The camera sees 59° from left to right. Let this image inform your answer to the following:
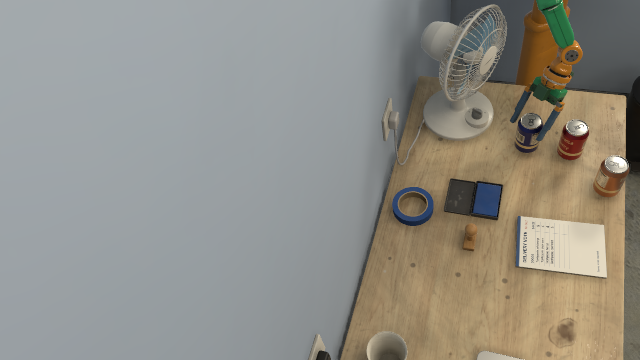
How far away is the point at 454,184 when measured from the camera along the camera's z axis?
158.4 centimetres

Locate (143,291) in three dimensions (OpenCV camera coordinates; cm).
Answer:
(-16.7, 10.6, 53.2)

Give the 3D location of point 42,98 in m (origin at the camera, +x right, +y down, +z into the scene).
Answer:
(-0.188, -0.055, 0.381)

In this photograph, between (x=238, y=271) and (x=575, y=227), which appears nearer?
(x=238, y=271)

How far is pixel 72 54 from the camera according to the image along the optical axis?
401 millimetres

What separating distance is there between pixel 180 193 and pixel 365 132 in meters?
0.78

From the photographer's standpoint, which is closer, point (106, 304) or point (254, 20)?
point (106, 304)

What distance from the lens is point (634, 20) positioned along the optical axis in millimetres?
2292

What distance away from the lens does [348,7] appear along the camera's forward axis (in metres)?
1.02

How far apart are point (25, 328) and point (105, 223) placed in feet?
0.33

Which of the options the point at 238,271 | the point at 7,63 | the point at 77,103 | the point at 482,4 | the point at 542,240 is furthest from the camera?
the point at 482,4

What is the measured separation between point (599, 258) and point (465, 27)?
66.0 centimetres

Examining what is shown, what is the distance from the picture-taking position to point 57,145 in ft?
1.31

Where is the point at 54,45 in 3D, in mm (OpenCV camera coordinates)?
(-181, -92, 384)

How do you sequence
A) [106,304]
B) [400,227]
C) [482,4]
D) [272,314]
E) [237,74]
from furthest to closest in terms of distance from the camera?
1. [482,4]
2. [400,227]
3. [272,314]
4. [237,74]
5. [106,304]

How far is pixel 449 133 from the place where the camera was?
1671 millimetres

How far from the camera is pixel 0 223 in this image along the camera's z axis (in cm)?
36.4

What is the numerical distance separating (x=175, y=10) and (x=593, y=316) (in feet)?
3.98

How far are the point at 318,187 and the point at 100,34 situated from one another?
0.63 metres

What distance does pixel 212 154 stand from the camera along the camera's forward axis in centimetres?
62.0

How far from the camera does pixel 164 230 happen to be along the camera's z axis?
0.55 meters

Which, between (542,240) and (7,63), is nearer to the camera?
(7,63)

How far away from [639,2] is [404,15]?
1.27 meters
